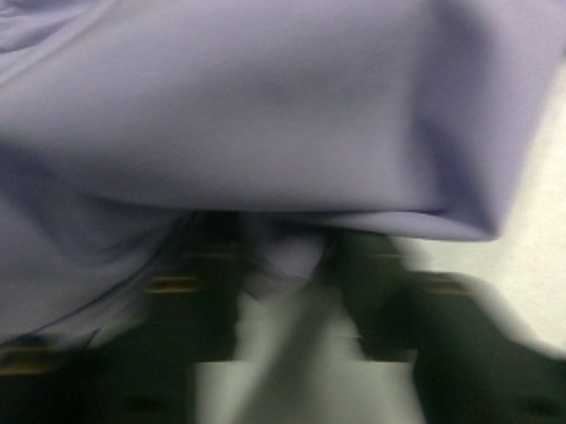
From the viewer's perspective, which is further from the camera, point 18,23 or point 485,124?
point 18,23

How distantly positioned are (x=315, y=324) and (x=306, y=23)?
0.063m

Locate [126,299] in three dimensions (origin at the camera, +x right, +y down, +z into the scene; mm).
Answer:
(-39, 22, 93)

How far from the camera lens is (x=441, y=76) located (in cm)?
8.7

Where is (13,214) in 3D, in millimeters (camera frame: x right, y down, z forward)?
(-62, 1, 83)

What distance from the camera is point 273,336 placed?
0.283 ft

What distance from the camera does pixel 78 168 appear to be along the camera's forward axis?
76mm

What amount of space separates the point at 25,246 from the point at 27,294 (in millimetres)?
13

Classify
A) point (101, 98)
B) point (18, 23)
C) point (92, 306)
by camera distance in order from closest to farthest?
point (101, 98) < point (92, 306) < point (18, 23)

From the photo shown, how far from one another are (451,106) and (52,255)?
3.93 inches

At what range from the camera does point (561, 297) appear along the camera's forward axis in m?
0.108

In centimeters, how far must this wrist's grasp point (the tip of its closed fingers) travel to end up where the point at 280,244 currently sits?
2.3

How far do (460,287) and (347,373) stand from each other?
40 mm

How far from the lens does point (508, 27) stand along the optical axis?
0.092 metres

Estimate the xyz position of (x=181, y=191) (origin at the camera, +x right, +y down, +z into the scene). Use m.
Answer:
(-0.022, -0.004, 0.082)

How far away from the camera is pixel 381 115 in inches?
3.39

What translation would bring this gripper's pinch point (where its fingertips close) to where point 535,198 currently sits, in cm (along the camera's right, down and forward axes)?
(7.4, -1.1, 0.7)

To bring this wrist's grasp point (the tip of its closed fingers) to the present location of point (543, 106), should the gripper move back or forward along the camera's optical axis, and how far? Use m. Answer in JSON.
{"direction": "forward", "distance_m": 0.022}

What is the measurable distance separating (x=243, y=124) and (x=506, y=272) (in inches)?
3.32

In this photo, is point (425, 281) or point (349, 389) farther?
point (349, 389)

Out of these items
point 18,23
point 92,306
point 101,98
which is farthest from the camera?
point 18,23

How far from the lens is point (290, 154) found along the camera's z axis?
82 millimetres

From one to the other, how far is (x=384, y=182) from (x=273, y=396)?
0.059 m

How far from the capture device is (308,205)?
0.088 m

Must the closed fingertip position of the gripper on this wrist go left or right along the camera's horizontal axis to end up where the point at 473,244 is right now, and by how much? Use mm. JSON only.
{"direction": "right", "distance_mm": 45}

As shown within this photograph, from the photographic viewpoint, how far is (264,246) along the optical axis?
8.9 cm
